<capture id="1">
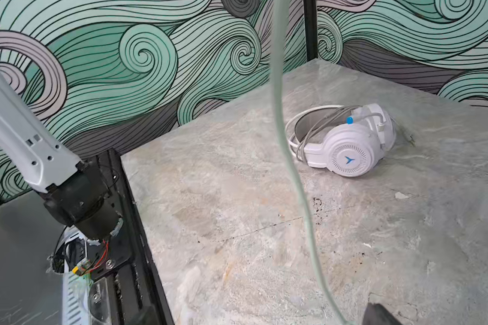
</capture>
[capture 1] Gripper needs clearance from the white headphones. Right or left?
Left.
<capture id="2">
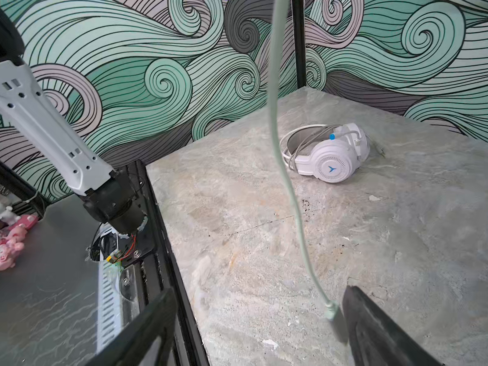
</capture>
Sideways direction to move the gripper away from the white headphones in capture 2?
Left.
